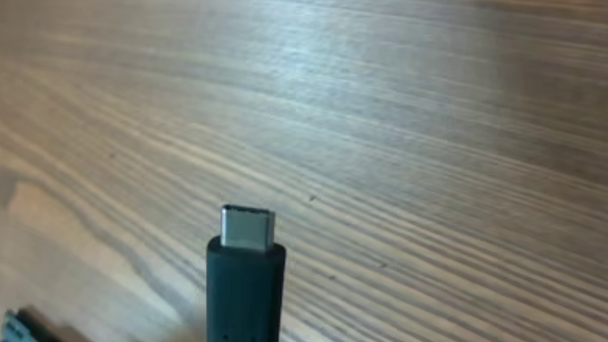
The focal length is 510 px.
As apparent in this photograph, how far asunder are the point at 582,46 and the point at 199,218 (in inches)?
10.28

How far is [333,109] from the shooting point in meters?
0.342

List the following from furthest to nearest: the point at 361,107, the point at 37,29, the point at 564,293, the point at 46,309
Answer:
1. the point at 37,29
2. the point at 46,309
3. the point at 361,107
4. the point at 564,293

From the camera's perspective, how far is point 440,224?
302mm

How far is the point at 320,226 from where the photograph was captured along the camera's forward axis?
0.336 meters

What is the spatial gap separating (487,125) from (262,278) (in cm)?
24.2

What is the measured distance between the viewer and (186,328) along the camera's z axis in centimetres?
37.7

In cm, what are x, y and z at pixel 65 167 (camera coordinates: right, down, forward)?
(-22.7, -0.3, 46.4)

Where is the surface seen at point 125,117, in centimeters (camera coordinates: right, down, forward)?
(-15.5, -4.7, 43.2)

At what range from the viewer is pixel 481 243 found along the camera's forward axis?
0.957 ft

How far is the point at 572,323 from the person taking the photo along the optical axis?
26.8 cm

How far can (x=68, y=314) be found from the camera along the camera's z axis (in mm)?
443

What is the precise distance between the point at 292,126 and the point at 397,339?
0.500ft

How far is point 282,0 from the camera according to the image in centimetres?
37.0

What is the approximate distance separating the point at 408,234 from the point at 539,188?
7.2cm

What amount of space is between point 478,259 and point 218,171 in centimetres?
18.8

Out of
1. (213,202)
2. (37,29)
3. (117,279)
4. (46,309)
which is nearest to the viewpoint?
(213,202)

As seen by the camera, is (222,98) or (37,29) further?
(37,29)

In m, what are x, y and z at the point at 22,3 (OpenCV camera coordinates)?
(-0.299, -0.179, 0.521)

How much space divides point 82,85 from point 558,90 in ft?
1.258

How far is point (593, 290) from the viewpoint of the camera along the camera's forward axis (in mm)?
266

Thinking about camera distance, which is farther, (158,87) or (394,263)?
(158,87)

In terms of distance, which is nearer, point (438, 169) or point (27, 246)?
point (438, 169)
